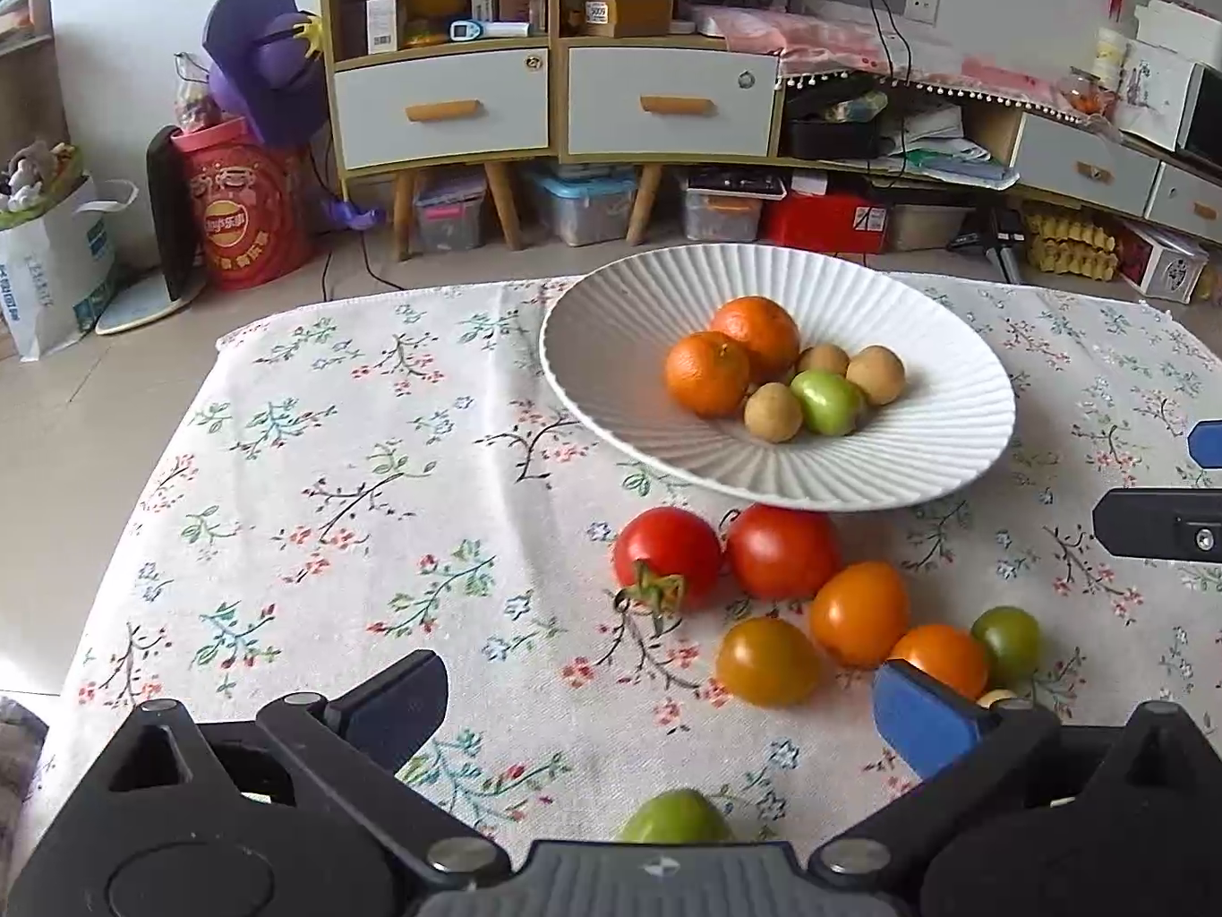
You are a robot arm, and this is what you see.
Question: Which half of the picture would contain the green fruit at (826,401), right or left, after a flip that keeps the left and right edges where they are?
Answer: right

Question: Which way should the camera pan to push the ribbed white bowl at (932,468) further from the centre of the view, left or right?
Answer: left

